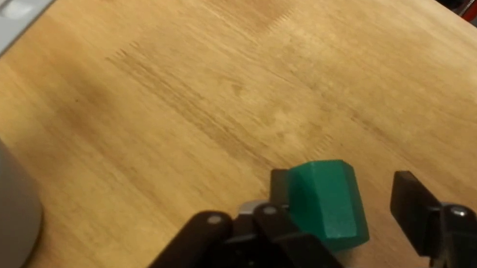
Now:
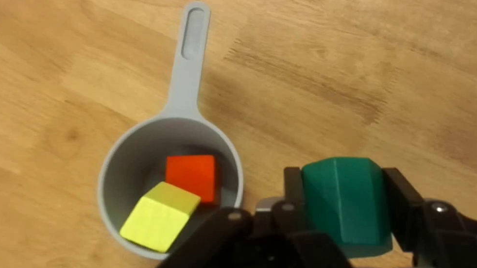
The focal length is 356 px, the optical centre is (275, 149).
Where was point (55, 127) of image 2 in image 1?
out of view
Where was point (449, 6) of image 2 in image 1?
[408, 83]
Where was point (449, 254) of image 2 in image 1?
on the gripper
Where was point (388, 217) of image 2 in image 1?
on the gripper
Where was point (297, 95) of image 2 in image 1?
[184, 132]
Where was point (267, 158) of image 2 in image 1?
[103, 206]
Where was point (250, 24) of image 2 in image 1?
[160, 30]
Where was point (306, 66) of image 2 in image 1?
[211, 100]
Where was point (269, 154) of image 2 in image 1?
[110, 201]
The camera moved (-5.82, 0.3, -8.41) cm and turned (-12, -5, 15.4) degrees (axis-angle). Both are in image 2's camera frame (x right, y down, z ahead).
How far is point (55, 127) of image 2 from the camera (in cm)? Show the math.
Same point in image 1: out of view, so can't triangulate
Estimated depth ≈ 28.0 cm
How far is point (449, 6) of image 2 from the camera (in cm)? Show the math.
Same point in image 1: (408, 83)
Lens distortion: small
Corrected for the turn = (408, 83) rotated by (12, 5, -15.4) degrees = (420, -44)
Parallax in y = -44 − 6 = -50 px
Pixels from centre = -44 − 149 = -193 px
Depth = (focal length × move down − pixels from centre × move ahead) / parallax = (356 × 0.3 − (-193) × (-8.41)) / (-50) = (106.8 − 1623.13) / (-50) = -1516.33 / (-50) = 30.3 cm
